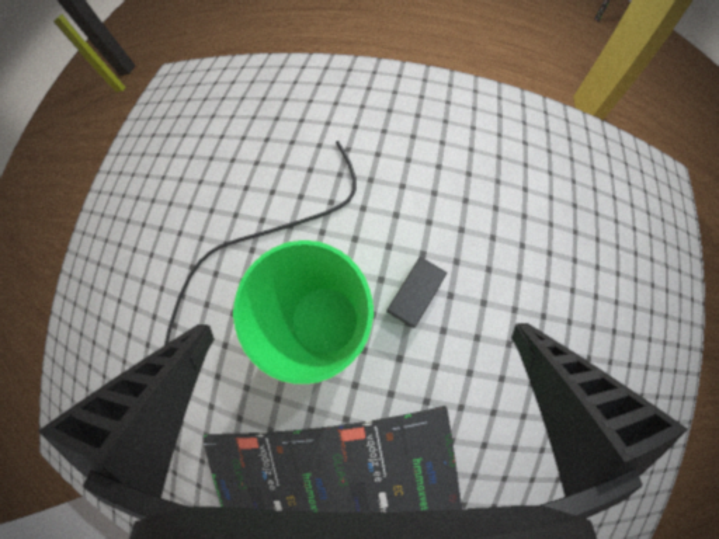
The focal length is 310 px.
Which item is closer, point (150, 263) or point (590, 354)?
point (590, 354)

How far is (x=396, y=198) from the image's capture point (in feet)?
0.989

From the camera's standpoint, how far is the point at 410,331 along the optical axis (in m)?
0.271

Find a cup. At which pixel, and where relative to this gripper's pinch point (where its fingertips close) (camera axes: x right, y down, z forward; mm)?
[304, 312], offset (-51, 16, 173)

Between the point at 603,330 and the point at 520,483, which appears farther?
the point at 603,330

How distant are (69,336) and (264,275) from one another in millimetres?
354

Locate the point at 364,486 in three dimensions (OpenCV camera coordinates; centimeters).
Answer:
(0.4, 19.0, 22.9)

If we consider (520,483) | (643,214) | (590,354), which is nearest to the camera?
(520,483)

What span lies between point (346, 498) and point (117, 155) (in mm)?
536

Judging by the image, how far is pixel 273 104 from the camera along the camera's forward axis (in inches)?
13.54

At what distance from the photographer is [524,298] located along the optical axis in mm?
270

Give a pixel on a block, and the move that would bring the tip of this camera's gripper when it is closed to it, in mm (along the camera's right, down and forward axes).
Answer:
[416,292], offset (47, -3, 156)

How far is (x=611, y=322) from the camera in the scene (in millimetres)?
255

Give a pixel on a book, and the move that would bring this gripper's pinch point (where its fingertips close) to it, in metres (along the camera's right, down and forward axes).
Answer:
[340,466], offset (-0.018, 0.149, 0.131)

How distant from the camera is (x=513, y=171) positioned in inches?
11.86

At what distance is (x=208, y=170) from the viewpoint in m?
0.327

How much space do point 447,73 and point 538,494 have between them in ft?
1.639

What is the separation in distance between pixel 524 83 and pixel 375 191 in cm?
178.1

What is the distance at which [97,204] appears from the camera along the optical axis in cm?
33.6

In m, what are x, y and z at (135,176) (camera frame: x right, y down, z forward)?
(-0.306, -0.128, 0.339)
